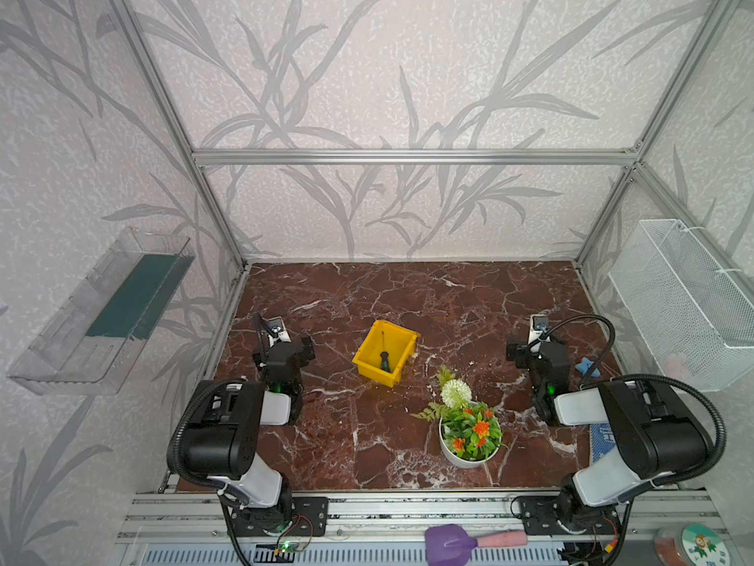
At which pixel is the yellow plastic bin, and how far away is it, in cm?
(379, 360), 98.2 cm
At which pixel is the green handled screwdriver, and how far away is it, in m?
(385, 364), 0.960 m
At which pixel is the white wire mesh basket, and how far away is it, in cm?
(716, 344), 61.7 cm
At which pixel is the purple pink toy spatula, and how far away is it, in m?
(447, 546), 0.706 m
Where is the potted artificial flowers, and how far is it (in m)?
(472, 431), 0.682 m
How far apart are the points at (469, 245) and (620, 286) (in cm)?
48.3
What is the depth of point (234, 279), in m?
1.246
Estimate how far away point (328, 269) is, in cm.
122.2
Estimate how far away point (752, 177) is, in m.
0.687
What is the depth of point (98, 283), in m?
0.684
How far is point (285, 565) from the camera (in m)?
0.708
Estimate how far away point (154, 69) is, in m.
0.792
